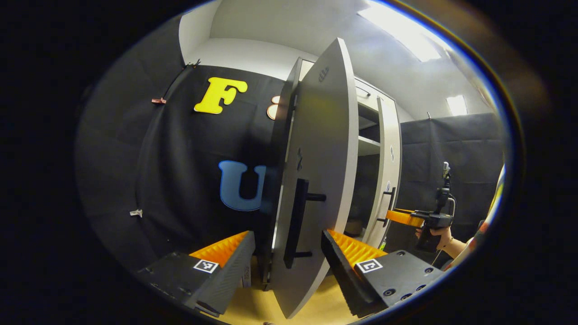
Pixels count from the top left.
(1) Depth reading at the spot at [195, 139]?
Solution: approximately 0.70 meters
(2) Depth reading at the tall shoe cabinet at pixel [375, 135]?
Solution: approximately 0.67 meters
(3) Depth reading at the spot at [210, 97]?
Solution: approximately 0.73 meters
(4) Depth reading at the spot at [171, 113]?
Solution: approximately 0.61 meters
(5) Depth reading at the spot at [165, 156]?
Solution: approximately 0.61 meters
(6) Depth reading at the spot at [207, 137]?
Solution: approximately 0.74 meters
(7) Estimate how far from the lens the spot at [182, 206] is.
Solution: approximately 0.66 meters
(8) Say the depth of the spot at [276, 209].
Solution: approximately 0.40 meters
